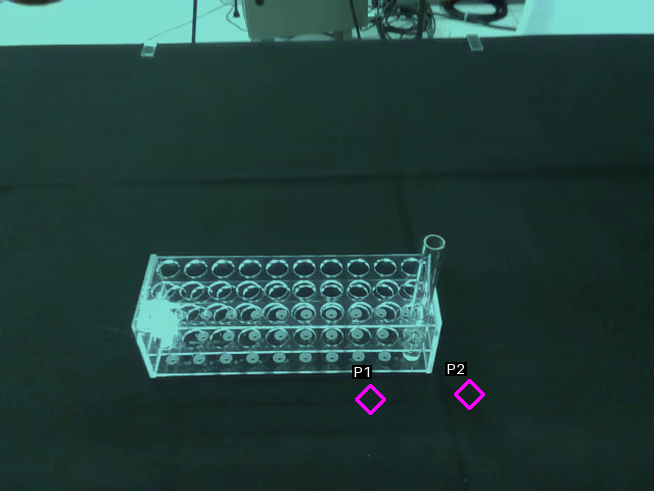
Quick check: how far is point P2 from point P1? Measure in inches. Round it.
3

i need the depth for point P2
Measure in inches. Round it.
21

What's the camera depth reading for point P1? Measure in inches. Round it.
21

